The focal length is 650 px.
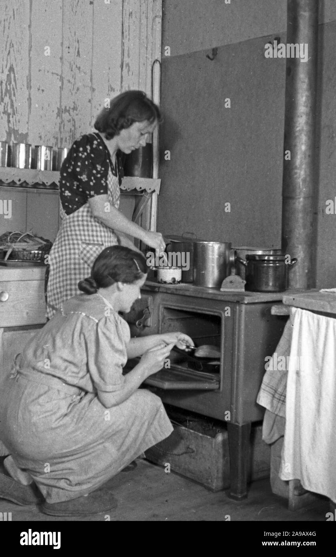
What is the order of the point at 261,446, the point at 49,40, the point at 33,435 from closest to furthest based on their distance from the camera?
the point at 33,435
the point at 261,446
the point at 49,40

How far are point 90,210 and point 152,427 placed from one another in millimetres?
966

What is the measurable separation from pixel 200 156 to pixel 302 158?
96cm

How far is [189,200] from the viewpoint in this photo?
382cm

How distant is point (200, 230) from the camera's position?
3.76 metres

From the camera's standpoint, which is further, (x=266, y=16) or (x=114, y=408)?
(x=266, y=16)

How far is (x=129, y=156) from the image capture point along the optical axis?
3.86 metres

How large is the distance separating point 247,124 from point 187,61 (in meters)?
0.66

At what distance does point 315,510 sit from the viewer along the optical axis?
256cm

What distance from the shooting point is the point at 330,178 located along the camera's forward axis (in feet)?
10.1

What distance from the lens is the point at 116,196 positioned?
297 centimetres

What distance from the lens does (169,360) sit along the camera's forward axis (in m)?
2.84

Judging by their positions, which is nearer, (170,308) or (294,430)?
(294,430)

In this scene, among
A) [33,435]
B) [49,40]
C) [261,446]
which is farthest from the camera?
[49,40]

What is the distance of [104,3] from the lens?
377cm

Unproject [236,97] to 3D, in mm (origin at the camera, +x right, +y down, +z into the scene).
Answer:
(370, -981, 3539)

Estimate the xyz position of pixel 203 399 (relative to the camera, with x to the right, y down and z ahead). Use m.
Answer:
(0.15, 0.50, 2.73)

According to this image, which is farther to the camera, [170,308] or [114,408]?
[170,308]

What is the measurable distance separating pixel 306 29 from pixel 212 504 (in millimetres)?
2061

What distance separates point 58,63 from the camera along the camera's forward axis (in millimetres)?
3605

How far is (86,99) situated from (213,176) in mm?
854

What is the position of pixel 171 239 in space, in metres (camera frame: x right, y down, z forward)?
(0.01, -0.19, 3.22)

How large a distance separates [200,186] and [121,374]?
1.62 m
